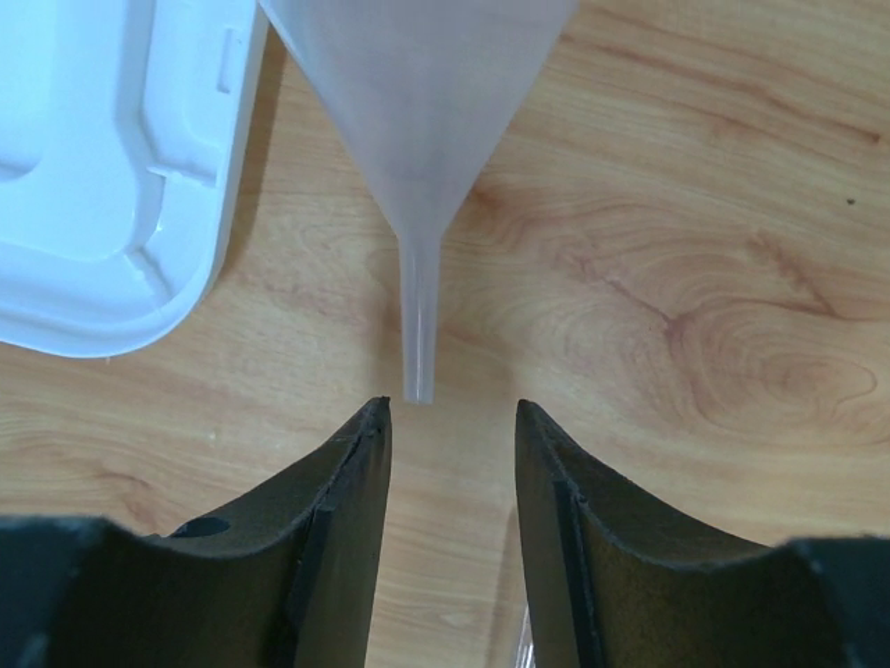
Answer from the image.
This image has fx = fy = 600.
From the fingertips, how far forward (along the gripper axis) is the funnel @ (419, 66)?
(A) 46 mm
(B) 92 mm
(A)
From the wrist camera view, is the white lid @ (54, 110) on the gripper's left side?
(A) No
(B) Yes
(B)
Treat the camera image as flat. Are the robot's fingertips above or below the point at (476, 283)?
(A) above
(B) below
(B)
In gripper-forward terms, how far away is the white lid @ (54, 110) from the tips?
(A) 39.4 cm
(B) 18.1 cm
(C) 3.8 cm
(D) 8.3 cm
(C)
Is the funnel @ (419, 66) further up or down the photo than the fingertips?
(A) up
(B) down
(A)
